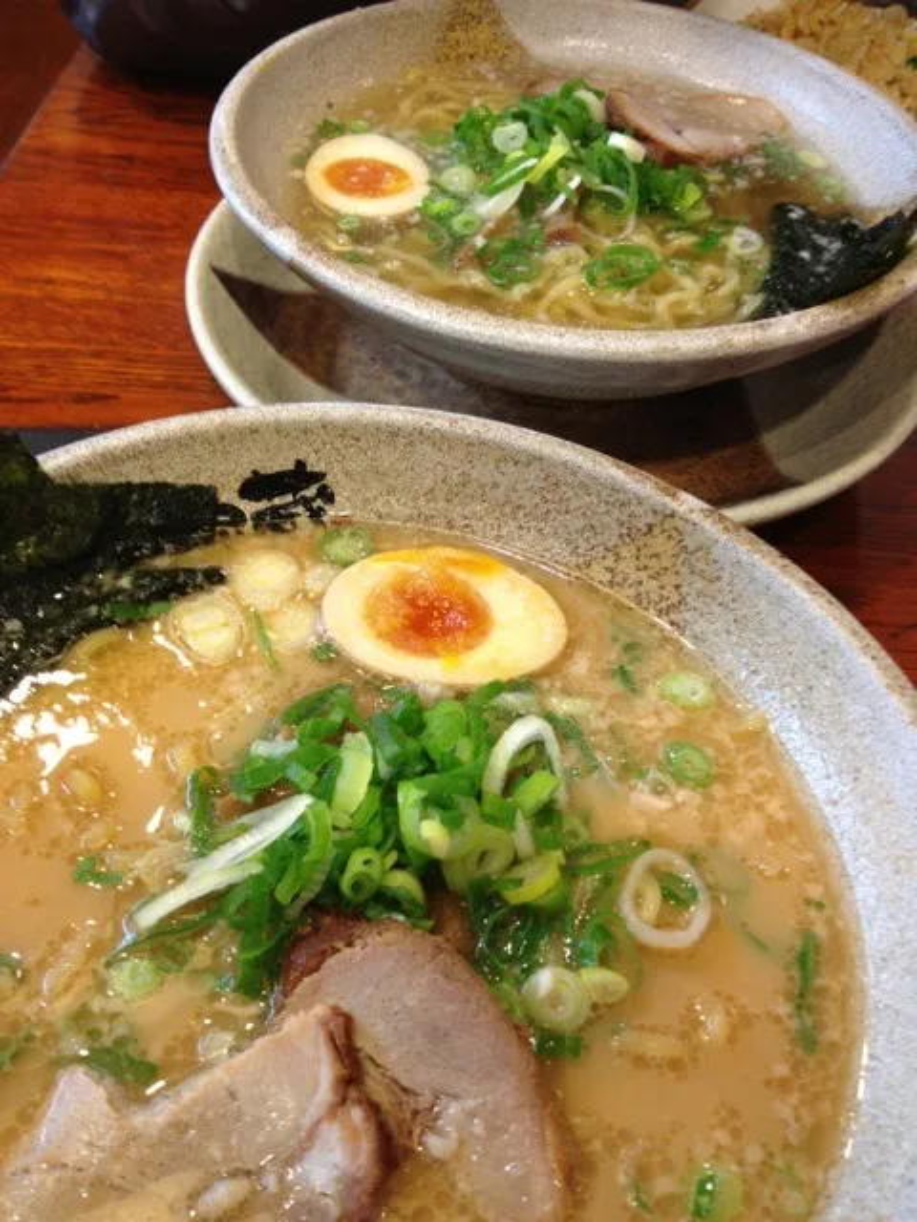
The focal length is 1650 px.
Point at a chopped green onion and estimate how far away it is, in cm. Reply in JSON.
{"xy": [190, 892], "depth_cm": 31.8}
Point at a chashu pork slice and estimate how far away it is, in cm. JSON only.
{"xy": [694, 121], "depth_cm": 54.3}
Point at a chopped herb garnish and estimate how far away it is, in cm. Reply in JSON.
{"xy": [805, 990], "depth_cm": 32.3}
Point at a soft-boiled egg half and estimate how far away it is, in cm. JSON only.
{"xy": [444, 617], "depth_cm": 36.3}
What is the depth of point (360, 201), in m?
0.510
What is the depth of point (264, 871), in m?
0.314
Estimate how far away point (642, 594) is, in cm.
37.0
